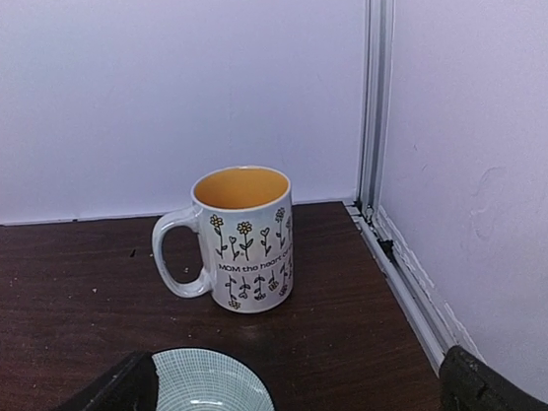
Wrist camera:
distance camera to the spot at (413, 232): 41 centimetres
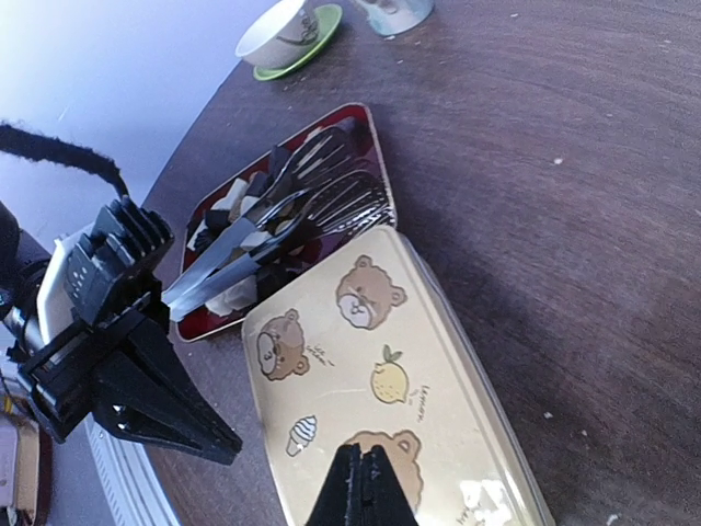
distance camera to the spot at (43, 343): 13 centimetres
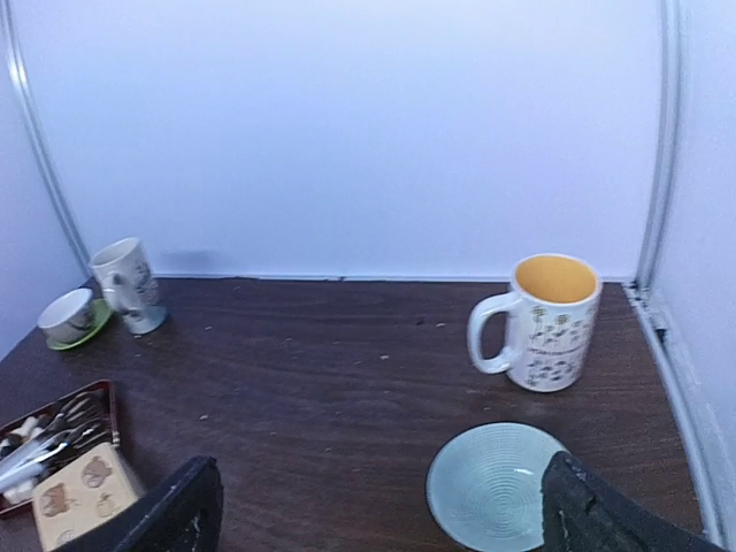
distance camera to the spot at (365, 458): 34 centimetres
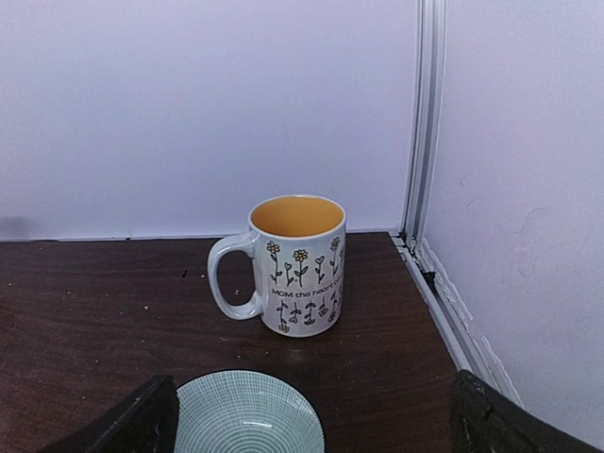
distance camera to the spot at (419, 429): 21 centimetres
